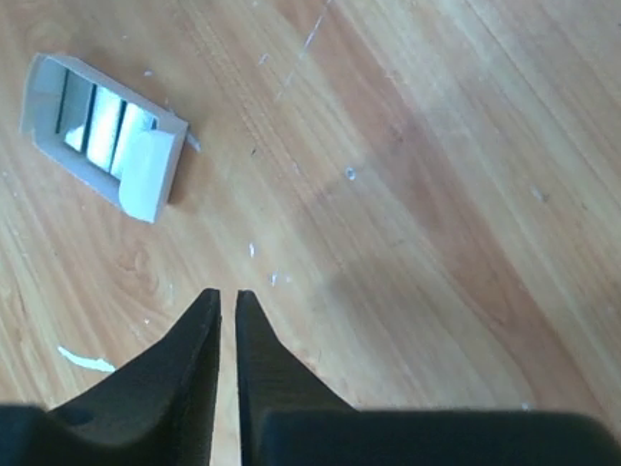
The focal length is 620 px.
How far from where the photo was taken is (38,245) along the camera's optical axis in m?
0.238

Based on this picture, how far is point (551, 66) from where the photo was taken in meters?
0.131

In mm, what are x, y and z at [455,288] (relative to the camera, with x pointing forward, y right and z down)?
(152, 34, 13)

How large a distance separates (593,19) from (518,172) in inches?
1.31

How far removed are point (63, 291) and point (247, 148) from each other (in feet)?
0.359

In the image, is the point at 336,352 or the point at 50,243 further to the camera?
the point at 50,243

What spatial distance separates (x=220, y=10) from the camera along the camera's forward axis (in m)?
0.170

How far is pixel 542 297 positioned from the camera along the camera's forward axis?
142 millimetres

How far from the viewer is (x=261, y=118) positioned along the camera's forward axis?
170 millimetres

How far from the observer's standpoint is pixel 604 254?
0.437 ft

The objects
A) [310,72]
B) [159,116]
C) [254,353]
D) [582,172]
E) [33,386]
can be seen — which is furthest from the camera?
[33,386]

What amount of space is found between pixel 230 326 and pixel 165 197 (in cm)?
8.1

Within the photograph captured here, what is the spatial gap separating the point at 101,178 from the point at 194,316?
0.096 meters

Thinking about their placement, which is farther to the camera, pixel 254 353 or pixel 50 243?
pixel 50 243

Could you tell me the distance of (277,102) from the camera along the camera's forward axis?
0.546 feet

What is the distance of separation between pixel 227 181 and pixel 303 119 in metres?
0.032

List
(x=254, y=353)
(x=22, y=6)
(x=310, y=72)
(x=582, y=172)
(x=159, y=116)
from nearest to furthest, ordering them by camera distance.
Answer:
(x=254, y=353) → (x=582, y=172) → (x=310, y=72) → (x=159, y=116) → (x=22, y=6)

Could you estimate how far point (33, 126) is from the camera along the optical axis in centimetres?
20.2

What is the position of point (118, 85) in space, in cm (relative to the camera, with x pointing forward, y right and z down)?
(19.2, -6.2, -4.7)

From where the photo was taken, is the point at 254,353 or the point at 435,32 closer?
the point at 254,353

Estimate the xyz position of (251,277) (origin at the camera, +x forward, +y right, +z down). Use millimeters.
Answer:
(184, -18, 13)

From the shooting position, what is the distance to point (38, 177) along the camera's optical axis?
0.229 metres

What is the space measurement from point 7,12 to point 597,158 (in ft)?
0.671
